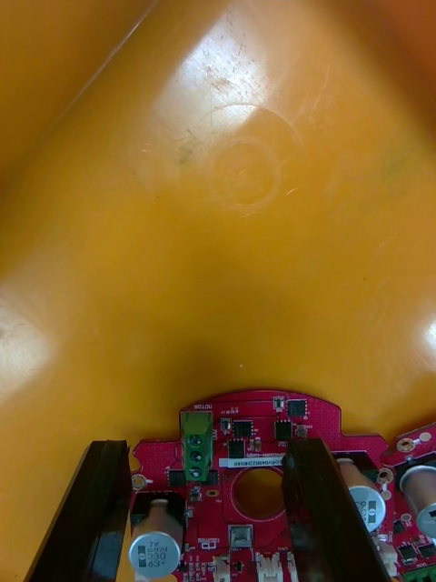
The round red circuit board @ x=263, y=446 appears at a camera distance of 120 millimetres.
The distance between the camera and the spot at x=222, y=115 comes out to 101 millimetres.
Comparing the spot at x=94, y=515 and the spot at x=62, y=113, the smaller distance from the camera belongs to the spot at x=94, y=515.
